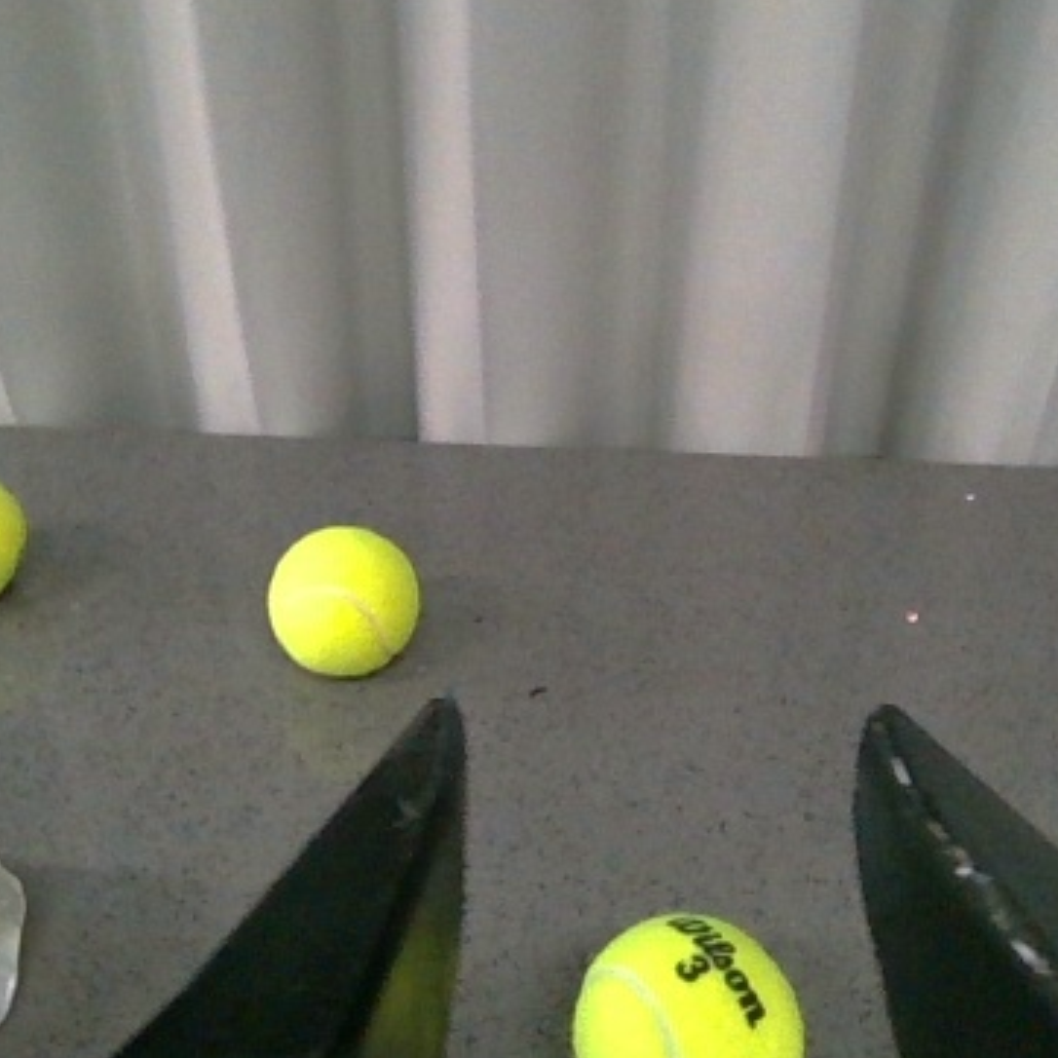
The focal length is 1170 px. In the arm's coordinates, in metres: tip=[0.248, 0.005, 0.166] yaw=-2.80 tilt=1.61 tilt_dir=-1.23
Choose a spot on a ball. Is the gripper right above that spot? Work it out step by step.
Ball: at (691, 1021)
Going straight down, the gripper lands: below the picture
Error right in the picture ≈ 0.028 m
Error up in the picture ≈ 0.135 m
Picture right, in the arm's axes = (cos(yaw), sin(yaw)) = (cos(-2.80), sin(-2.80)) = (-0.942, -0.335)
Picture up, in the arm's axes = (-sin(yaw), cos(yaw)) = (0.335, -0.942)
Move = error right × picture right + error up × picture up = 0.028 × (-0.942, -0.335) + 0.135 × (0.335, -0.942) = (0.019, -0.137) m
Goal = tip + move = (0.248, 0.005) + (0.019, -0.137) = (0.267, -0.132) m
Length of the move = √(0.019² + (-0.137)²) = 0.138 m
Lined up (within 0.02 m)? 0.138 ≥ 0.02, so no
